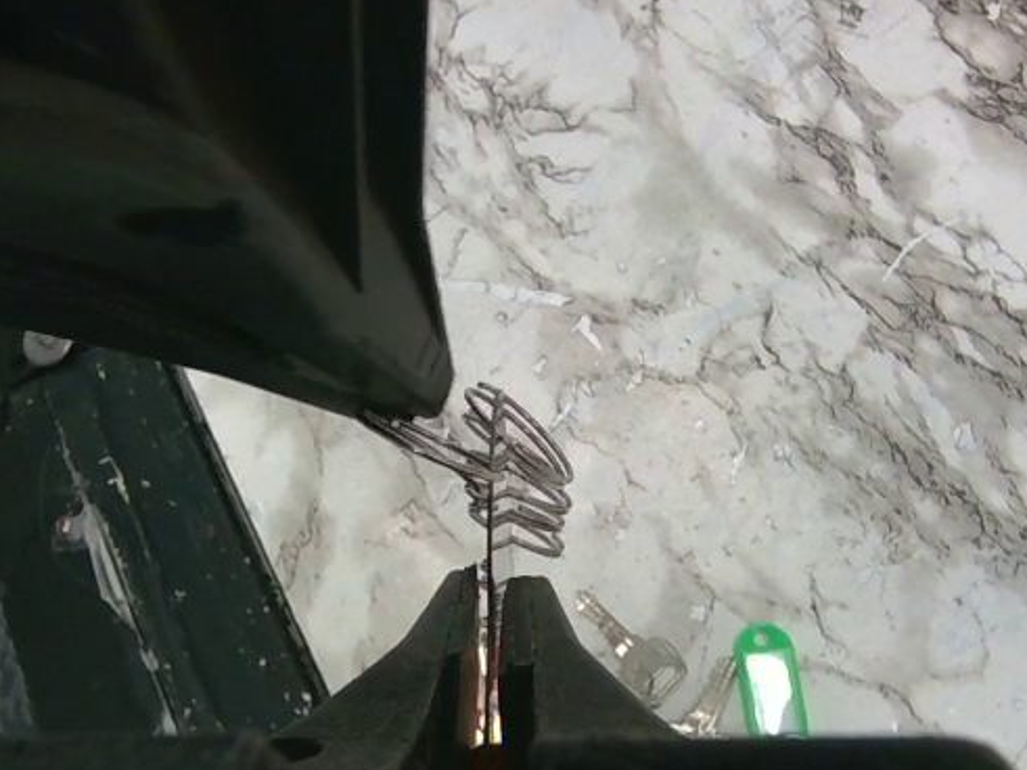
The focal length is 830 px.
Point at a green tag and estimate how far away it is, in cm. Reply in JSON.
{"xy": [766, 653], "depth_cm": 31.4}
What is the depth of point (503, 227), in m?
0.382
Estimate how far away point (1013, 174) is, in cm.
33.4
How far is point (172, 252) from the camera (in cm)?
6.7
